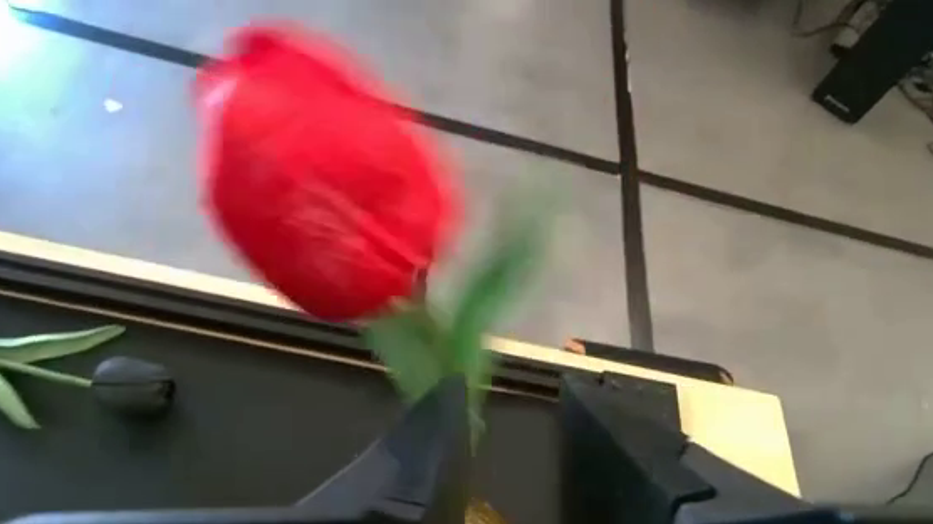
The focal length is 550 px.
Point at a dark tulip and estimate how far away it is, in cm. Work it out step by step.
Location: (131, 380)
Endpoints: (133, 358), (133, 415)
Apparent span = 415 − 358 = 57 px
Real span ≈ 3.4 cm
Depth = focal length × real span / apparent span = 550 × 3.4 / 57 = 32.8 cm
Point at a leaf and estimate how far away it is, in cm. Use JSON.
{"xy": [26, 350], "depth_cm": 33.3}
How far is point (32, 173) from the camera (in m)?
1.379
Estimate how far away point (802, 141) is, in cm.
235.7
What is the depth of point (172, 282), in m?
0.376
